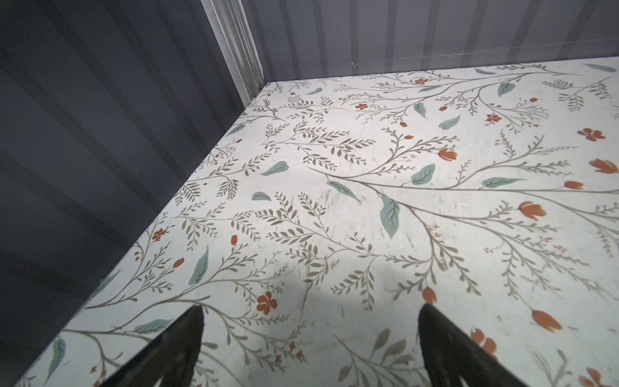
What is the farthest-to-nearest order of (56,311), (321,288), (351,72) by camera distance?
(351,72) > (56,311) > (321,288)

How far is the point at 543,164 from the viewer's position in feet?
0.594

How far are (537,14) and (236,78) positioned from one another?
1.498 feet

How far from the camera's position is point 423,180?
0.195 m

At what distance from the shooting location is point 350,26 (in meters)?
0.346

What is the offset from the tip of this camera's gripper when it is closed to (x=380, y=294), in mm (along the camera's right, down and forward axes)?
(48, 11, 49)

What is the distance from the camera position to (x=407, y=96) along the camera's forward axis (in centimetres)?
28.4

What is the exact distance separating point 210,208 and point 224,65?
0.295m

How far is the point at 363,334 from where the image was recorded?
131mm

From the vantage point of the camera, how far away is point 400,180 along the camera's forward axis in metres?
0.200

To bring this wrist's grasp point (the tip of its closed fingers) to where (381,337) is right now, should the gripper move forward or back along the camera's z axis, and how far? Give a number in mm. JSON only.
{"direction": "forward", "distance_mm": 34}

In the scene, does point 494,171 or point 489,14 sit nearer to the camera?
point 494,171

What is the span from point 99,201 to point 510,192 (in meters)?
0.401

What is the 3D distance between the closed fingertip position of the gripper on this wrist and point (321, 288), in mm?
61

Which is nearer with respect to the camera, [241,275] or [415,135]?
[241,275]

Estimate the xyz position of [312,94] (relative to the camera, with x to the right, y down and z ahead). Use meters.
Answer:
(0.004, -0.148, 0.344)

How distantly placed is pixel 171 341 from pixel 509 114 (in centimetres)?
32.3

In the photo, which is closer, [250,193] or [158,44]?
[250,193]

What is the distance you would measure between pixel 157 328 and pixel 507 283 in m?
0.237

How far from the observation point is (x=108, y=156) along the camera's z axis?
0.248 meters

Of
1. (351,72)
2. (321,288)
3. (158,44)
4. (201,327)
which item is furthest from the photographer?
(351,72)

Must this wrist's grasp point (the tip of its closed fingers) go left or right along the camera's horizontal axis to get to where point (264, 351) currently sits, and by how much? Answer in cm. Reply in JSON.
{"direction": "left", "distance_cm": 2.7}

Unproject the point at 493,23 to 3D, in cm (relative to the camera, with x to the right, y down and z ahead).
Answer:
(25.0, -21.7, 29.6)

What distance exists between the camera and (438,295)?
136 mm

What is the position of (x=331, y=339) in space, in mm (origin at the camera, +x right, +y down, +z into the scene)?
(14, 83, 133)

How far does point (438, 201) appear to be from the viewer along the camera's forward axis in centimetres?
17.8

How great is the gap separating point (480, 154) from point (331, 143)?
0.472 feet
